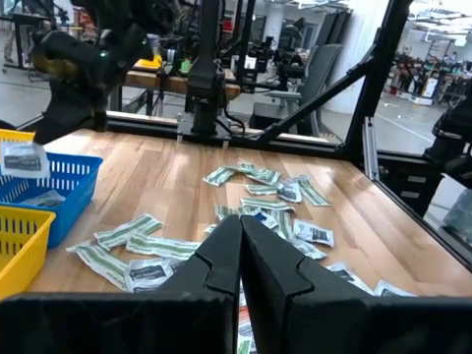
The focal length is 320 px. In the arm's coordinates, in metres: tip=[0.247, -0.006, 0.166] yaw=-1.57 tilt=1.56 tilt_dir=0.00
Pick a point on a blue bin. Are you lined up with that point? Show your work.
Blue bin: at (41, 187)
Going straight down, the gripper lands: below the image
Error right in the image ~ -0.237 m
Error up in the image ~ 0.325 m
Image right, in the arm's axes = (cos(yaw), sin(yaw)) = (cos(-1.57), sin(-1.57)) = (0.001, -1.000)
Image up, in the arm's axes = (-sin(yaw), cos(yaw)) = (1.000, 0.001)
Move = error right * image right + error up * image up = -0.237 * (0.001, -1.000) + 0.325 * (1.000, 0.001) = (0.325, 0.237) m
Target = tip + move = (0.247, -0.006) + (0.325, 0.237) = (0.572, 0.231) m
Length of the move = sqrt(0.325**2 + 0.237**2) = 0.402 m
Lined up (within 0.02 m)? 0.402 >= 0.02, so no
